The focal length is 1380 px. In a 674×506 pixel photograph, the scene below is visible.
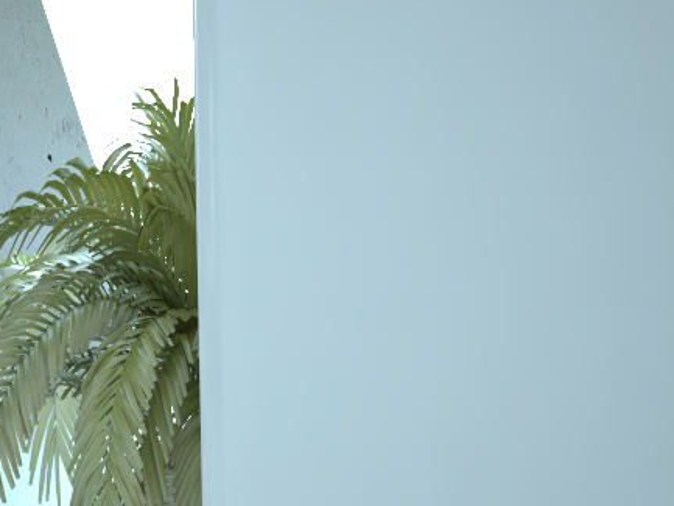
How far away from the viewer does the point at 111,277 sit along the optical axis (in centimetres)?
212

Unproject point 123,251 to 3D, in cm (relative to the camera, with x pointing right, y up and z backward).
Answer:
(-34, 0, -216)

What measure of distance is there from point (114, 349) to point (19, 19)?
1.33 meters

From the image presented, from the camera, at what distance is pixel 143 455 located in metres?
1.91

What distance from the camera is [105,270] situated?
83.8 inches

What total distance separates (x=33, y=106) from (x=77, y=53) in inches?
6.4

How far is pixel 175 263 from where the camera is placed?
217cm

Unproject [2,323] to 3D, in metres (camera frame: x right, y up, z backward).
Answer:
(-0.49, -0.10, -1.98)

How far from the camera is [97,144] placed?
3339 millimetres

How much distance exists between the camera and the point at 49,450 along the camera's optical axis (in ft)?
8.97

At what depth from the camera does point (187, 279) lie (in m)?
2.19

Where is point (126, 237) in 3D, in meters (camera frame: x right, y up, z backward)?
(-0.33, 0.02, -2.14)

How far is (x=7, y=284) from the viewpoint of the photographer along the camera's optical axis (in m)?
2.12

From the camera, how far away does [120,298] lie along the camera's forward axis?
2.14 meters
